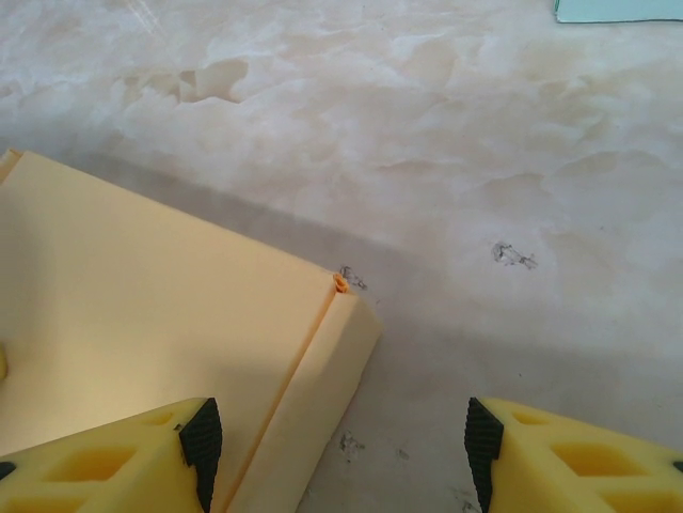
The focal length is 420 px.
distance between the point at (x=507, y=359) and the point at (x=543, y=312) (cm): 1.8
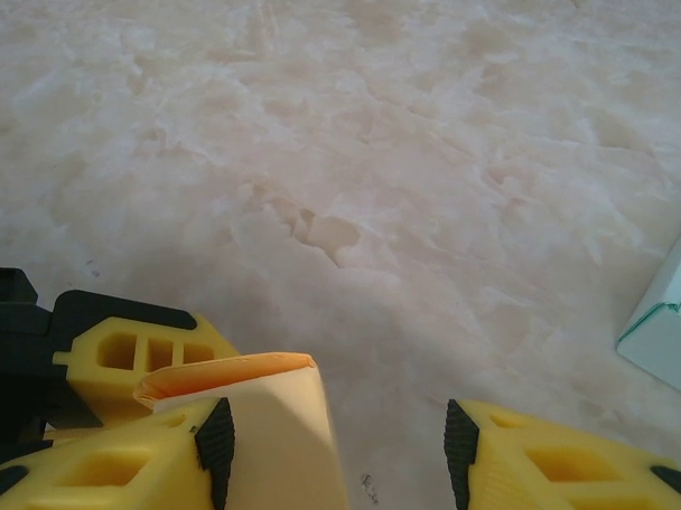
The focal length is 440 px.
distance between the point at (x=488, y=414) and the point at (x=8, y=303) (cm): 11.7
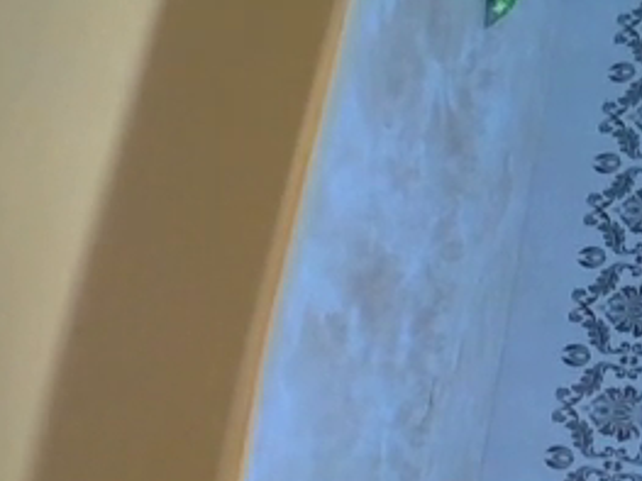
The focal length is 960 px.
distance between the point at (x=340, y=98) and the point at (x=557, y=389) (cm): 27.9
